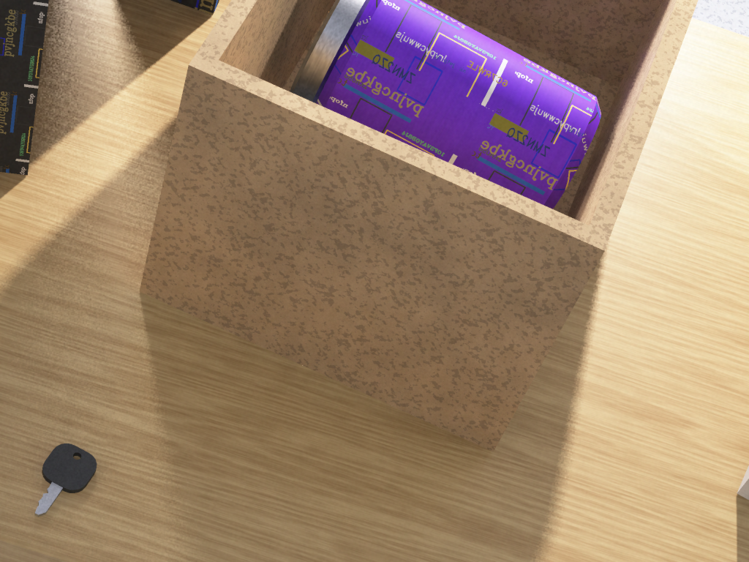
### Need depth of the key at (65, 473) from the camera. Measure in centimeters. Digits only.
81.4

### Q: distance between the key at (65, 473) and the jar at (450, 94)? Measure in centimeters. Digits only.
26.3

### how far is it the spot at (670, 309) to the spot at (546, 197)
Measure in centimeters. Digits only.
14.3

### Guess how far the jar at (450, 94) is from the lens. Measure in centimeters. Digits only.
85.7

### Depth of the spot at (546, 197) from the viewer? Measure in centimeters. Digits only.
86.6

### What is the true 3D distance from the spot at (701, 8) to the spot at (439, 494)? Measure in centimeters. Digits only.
158.3

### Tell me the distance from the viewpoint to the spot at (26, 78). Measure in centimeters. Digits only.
86.0

